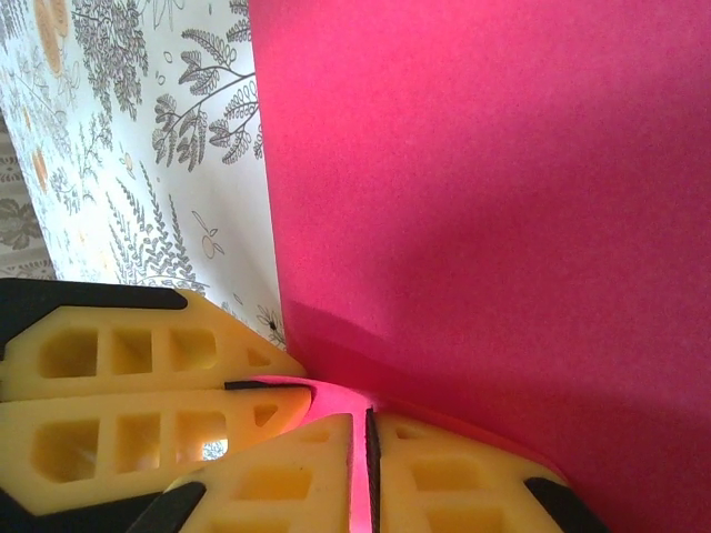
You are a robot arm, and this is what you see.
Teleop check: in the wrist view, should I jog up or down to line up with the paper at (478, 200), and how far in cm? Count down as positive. -5.4
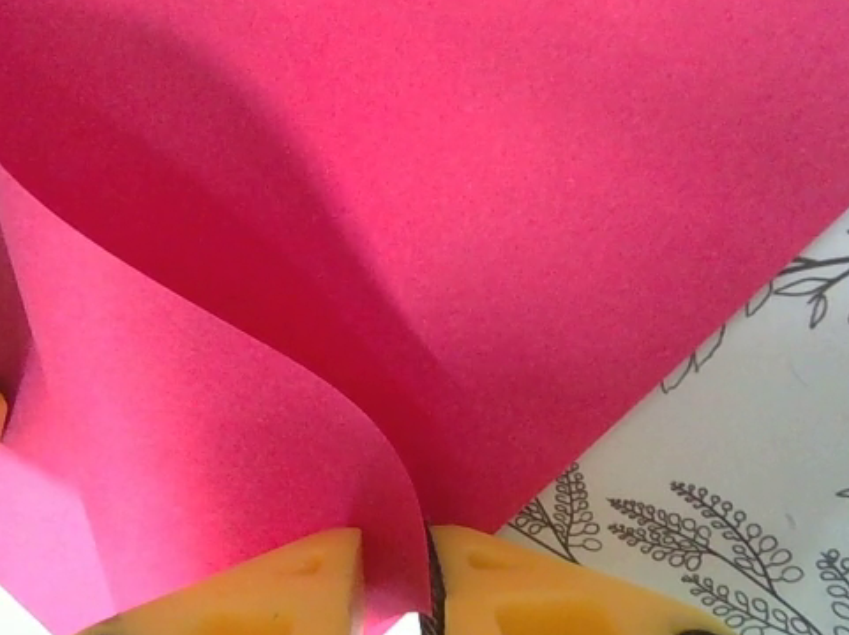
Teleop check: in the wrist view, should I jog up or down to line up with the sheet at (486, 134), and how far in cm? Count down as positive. -5.5
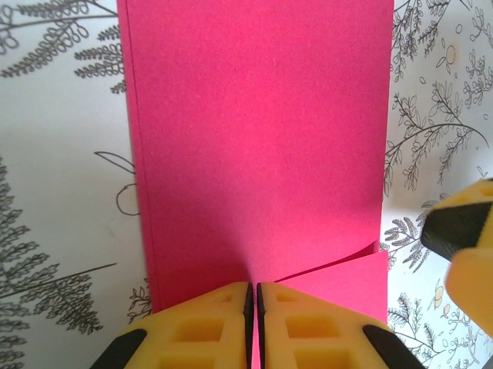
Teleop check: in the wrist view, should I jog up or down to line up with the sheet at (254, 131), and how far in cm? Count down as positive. -4.8
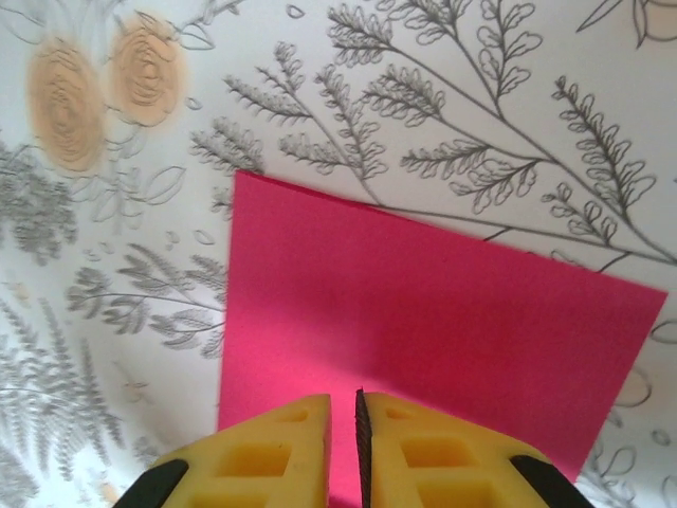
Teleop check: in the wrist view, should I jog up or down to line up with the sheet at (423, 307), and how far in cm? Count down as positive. -2.2
